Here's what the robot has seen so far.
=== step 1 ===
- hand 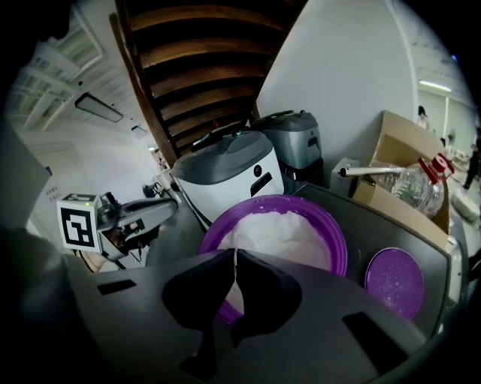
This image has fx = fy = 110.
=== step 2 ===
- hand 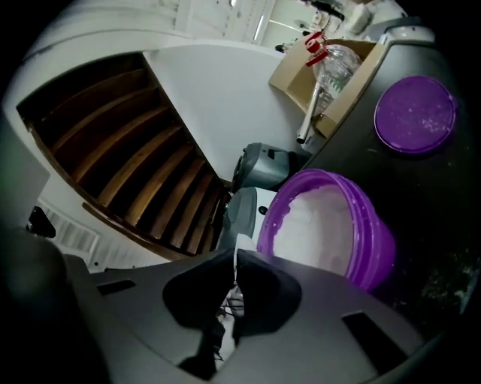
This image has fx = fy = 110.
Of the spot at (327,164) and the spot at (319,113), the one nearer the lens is the spot at (327,164).
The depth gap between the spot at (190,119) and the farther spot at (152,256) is 1.060 m.
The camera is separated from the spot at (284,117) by 0.969 m.
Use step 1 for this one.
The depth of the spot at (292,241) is 0.141 m.
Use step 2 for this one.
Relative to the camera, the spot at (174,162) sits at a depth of 1.127 m.
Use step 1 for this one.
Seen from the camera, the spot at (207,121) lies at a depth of 1.269 m.
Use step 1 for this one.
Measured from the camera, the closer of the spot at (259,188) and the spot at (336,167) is the spot at (259,188).
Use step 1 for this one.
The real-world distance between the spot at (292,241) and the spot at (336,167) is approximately 0.906 m.
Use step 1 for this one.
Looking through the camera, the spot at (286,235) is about 0.146 m away.
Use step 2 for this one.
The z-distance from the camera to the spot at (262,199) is 0.570 m.
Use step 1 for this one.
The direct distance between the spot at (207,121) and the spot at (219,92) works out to 0.392 m.
